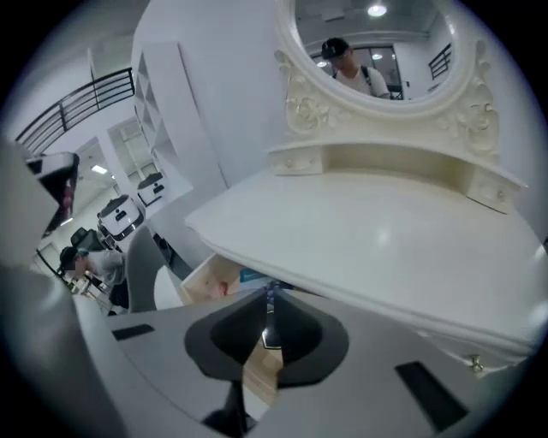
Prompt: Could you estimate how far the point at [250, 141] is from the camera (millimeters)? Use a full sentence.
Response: The z-distance from the camera to the point at [250, 141] is 584 mm.

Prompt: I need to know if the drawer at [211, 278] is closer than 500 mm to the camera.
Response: yes

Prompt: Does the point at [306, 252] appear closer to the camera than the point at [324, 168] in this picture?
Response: yes

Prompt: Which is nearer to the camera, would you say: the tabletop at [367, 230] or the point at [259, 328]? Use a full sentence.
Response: Between the tabletop at [367, 230] and the point at [259, 328], the one closer to the camera is the point at [259, 328].

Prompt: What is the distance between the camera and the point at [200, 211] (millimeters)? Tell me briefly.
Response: The scene depth at the point at [200, 211] is 356 mm.

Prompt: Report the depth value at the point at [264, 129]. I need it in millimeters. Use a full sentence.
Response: From the viewpoint of this photo, the point at [264, 129] is 498 mm away.

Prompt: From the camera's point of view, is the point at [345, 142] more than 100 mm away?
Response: yes

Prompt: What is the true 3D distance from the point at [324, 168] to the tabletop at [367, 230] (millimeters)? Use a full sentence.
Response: The Euclidean distance from the point at [324, 168] to the tabletop at [367, 230] measures 252 mm.

